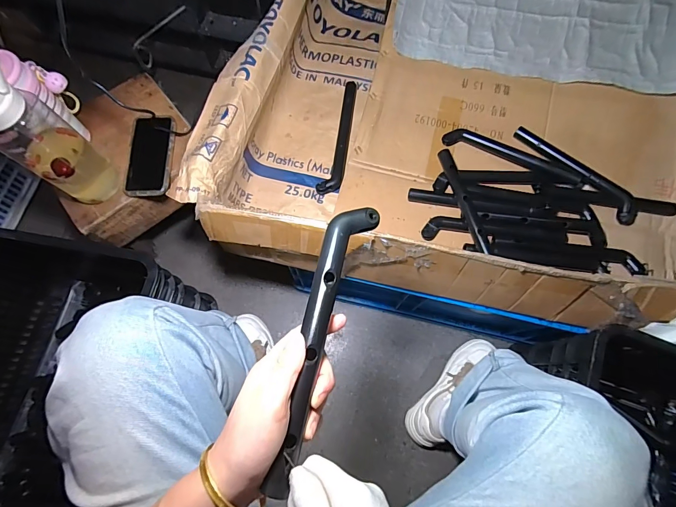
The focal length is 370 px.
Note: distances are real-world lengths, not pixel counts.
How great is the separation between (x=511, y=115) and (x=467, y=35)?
7.42 inches

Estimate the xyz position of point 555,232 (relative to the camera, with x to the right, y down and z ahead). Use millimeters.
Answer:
(367, -36, 621)

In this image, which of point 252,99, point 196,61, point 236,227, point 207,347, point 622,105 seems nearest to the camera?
point 207,347

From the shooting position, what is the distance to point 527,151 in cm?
67.8

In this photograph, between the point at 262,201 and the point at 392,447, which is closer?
the point at 262,201

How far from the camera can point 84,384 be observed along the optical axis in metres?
0.356

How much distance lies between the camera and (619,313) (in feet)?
1.791

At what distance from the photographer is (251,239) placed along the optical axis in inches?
21.58

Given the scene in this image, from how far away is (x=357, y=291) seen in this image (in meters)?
0.821

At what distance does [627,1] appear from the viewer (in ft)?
2.273

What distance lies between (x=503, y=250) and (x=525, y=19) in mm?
480

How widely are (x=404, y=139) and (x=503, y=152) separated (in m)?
0.182

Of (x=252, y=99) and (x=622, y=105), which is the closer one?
(x=252, y=99)

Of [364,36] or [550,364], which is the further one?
[364,36]

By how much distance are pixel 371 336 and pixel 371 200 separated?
32.8cm

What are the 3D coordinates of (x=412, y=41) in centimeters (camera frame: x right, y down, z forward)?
(14.9, -42.3, 73.2)

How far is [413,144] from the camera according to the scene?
0.699 meters

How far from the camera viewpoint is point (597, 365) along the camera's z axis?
51.5cm

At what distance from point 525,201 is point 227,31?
2.417ft

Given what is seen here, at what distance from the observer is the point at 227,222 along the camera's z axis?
529mm

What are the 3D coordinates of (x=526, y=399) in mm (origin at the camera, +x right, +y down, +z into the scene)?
(210, 162, 409)

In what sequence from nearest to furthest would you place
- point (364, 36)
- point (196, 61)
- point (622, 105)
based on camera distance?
point (622, 105), point (364, 36), point (196, 61)

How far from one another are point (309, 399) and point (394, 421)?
1.789 ft
